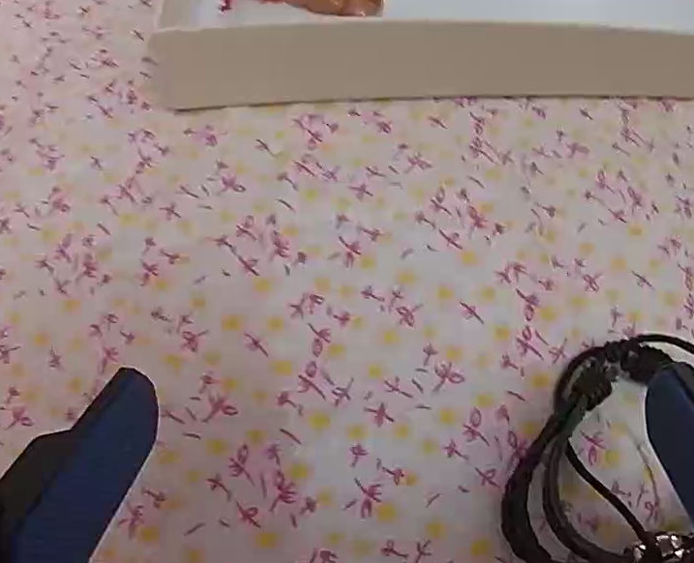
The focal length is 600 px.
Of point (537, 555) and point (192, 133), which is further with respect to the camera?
point (192, 133)

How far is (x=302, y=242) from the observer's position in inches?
6.50

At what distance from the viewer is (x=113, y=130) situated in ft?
0.606

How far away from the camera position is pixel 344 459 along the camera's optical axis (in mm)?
136

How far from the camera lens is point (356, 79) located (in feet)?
0.595

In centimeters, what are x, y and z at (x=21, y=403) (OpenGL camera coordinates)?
(-8.6, -3.5, -14.0)

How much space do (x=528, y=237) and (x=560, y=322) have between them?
0.027m

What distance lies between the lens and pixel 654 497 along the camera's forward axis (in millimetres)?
128

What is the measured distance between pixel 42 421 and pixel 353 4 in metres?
0.178

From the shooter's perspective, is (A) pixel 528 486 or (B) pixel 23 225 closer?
(A) pixel 528 486

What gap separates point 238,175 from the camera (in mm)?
175

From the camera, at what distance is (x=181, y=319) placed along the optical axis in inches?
6.04

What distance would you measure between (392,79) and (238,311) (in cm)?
8.8

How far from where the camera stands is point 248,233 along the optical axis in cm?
16.6

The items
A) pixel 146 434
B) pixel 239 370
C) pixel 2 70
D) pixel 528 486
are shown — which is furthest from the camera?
pixel 2 70

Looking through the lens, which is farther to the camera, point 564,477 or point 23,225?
point 23,225

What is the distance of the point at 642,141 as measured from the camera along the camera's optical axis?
7.23 inches

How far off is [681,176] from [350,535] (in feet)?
0.499

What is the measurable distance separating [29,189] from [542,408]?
0.166m

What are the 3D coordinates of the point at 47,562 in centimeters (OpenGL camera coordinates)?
(-4.2, -4.0, -6.9)

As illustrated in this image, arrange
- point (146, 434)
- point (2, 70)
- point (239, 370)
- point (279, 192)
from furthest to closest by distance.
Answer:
1. point (2, 70)
2. point (279, 192)
3. point (239, 370)
4. point (146, 434)

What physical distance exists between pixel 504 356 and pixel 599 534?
0.171ft

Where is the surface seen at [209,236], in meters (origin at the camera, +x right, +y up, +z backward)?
(-0.039, 0.012, -0.165)
